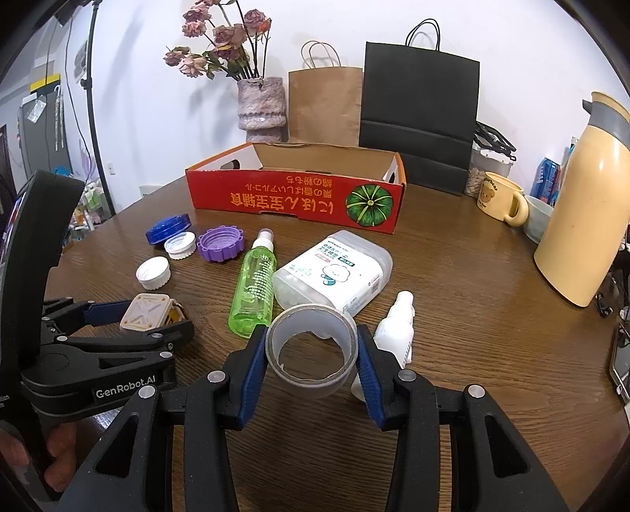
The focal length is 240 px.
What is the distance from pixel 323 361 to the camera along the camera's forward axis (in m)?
0.165

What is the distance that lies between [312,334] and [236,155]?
41.5 centimetres

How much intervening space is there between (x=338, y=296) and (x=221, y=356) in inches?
3.89

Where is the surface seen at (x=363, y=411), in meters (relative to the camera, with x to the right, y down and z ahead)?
(0.034, 0.094, 0.134)

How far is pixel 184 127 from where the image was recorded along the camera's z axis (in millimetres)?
739

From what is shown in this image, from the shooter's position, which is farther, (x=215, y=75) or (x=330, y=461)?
(x=215, y=75)

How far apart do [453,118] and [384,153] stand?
0.589 ft

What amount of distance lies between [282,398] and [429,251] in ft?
0.786

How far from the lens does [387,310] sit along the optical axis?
0.669ft

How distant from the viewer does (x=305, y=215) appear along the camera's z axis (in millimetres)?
322

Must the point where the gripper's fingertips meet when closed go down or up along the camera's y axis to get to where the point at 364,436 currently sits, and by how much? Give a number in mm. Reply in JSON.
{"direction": "down", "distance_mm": 68}

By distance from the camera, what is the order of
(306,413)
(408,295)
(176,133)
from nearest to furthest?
(306,413), (408,295), (176,133)

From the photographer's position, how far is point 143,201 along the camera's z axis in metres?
0.427

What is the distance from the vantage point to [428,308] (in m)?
0.204

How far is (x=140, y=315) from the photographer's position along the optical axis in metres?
0.151

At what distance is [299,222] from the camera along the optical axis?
0.324m

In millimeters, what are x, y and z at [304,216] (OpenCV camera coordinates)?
(-10, -69, 324)

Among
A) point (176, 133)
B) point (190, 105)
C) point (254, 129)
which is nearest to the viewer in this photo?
point (254, 129)

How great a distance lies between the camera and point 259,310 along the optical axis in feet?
0.548

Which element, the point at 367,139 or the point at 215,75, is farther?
the point at 215,75

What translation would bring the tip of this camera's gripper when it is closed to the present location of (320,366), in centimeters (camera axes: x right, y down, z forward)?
(0.5, 3.4, 3.3)

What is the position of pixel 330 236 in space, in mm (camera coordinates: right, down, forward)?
(17, -27, 214)

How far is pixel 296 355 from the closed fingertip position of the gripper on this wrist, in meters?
0.050

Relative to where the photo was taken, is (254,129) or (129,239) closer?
(129,239)

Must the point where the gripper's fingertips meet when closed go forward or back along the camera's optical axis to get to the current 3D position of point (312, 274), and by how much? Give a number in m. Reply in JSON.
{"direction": "forward", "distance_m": 0.047}

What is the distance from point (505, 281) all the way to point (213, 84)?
939 millimetres

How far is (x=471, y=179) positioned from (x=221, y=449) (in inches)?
23.55
